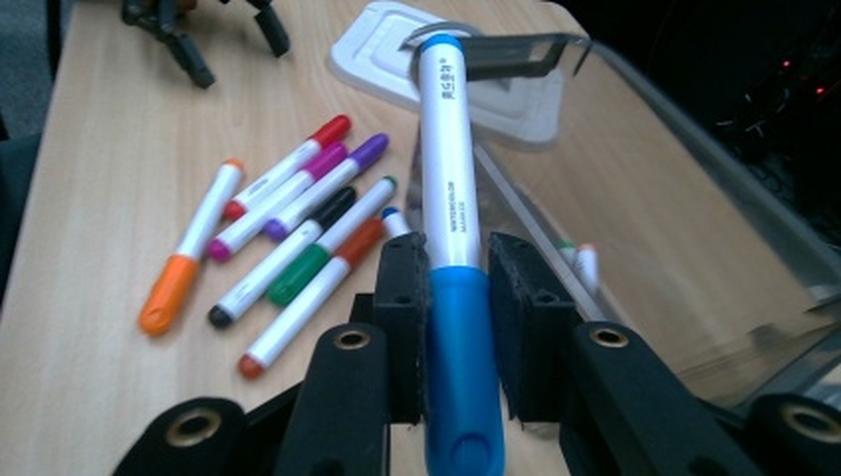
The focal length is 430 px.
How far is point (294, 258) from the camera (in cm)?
27.7
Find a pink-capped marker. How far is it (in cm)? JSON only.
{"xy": [235, 237], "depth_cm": 27.4}
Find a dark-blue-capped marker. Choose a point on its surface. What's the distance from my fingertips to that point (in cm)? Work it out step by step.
Where the fingertips would meet: at (453, 263), depth ≈ 11.2 cm
Dark-blue-capped marker: at (242, 294), depth ≈ 25.2 cm
Ahead = object depth − fingertip depth = 25.2 − 11.2 = 14.0 cm
Right of the fingertips ≈ -11.2 cm
Down from the fingertips ≈ 2.7 cm
Straight-line distance = √(ahead² + right² + down²) = √(14.0² + (-11.2)² + 2.7²) = 18.1 cm
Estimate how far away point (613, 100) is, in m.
0.305
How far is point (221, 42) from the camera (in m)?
0.406
